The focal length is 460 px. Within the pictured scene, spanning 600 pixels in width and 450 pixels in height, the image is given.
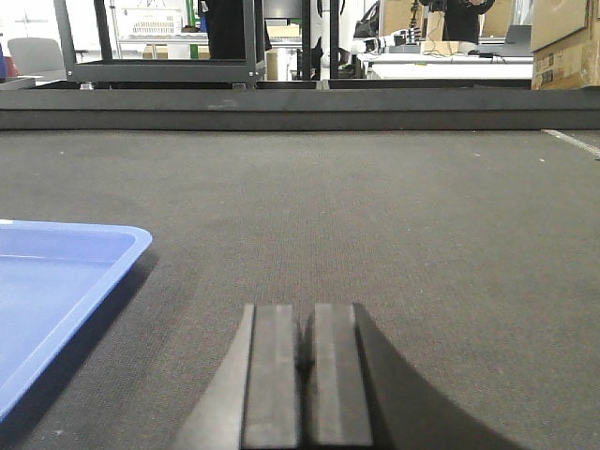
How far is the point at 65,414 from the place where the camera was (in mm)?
280

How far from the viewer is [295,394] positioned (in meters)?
0.083

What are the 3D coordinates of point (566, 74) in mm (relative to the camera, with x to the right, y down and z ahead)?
(558, -283, 978)

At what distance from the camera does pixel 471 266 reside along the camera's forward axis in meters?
0.433

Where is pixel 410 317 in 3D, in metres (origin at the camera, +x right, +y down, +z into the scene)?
(0.086, 0.084, 0.361)

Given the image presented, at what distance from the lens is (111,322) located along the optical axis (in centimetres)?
35.8

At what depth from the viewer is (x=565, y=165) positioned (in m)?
0.708

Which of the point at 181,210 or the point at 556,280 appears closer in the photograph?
the point at 556,280

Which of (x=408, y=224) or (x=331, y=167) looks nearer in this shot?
(x=408, y=224)

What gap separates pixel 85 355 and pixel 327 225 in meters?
0.285

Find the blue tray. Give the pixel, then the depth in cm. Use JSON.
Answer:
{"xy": [56, 282], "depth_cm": 40.8}

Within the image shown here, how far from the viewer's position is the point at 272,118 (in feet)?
3.089

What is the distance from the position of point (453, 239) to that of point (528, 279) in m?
0.092

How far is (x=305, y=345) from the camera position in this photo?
97 mm

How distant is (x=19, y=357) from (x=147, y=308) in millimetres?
91

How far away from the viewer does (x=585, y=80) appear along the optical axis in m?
0.909

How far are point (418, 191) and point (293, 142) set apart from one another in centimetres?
32.3

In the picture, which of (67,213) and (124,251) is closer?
(124,251)
